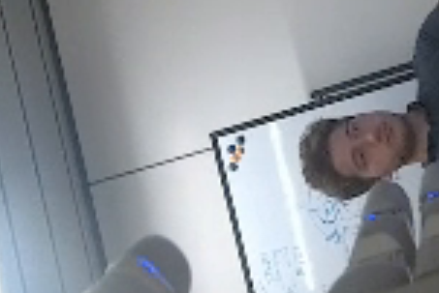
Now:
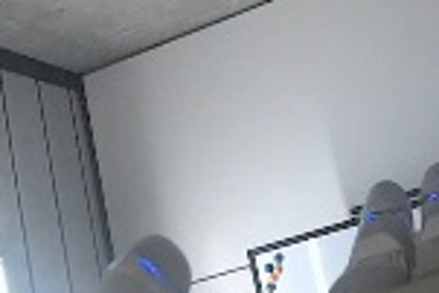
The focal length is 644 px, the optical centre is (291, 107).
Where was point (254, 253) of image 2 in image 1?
[216, 136]
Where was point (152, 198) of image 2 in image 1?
[115, 85]
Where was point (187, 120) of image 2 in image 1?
[148, 5]
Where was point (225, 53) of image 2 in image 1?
out of view
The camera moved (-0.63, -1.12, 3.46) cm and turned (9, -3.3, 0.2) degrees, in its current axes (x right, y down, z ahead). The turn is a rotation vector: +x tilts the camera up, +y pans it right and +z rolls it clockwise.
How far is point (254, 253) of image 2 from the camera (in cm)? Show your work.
Match in image 1: (216, 136)
Lens distortion: small, but non-square pixels can throw off triangulation
Estimated depth: about 200.3 cm
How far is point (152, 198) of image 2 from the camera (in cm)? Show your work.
Match in image 1: (115, 85)
Lens distortion: small, but non-square pixels can throw off triangulation
Estimated depth: about 242.7 cm
